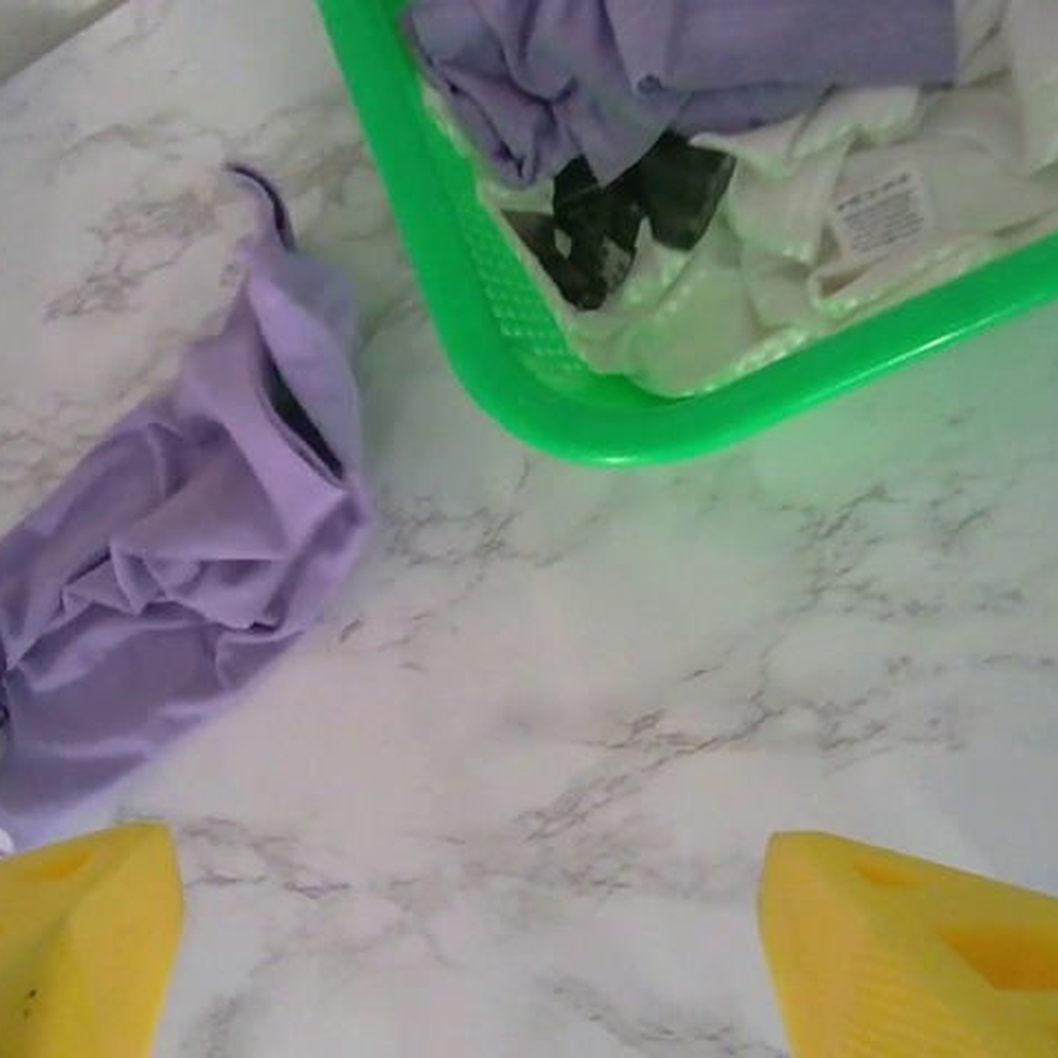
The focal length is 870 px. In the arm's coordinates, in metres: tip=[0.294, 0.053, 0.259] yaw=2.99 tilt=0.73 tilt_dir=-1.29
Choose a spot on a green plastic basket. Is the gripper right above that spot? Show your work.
Green plastic basket: pixel (488, 289)
Spot straight below the gripper: (706, 773)
Offset right in the image ~ -0.051 m
Offset up in the image ~ 0.157 m
Image right, in the arm's axes = (cos(yaw), sin(yaw)) = (cos(2.99), sin(2.99)) = (-0.989, 0.151)
Image up, in the arm's axes = (-sin(yaw), cos(yaw)) = (-0.151, -0.989)
Move = offset right * image right + offset up * image up = -0.051 * (-0.989, 0.151) + 0.157 * (-0.151, -0.989) = (0.027, -0.163) m
New position = tip + move = (0.294, 0.053) + (0.027, -0.163) = (0.321, -0.110) m
Distance to move = sqrt(0.027**2 + (-0.163)**2) = 0.165 m
Lined up (within 0.02 m)? 0.165 >= 0.02, so no
